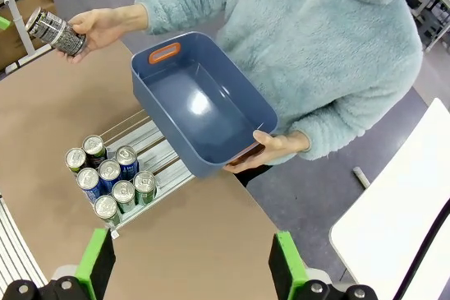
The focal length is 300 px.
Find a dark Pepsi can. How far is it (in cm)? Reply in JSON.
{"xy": [109, 168], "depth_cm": 66.2}
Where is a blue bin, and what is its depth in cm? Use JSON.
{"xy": [208, 110], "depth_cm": 64.7}
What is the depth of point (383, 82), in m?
0.488
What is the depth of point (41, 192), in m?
0.757
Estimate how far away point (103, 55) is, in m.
0.964
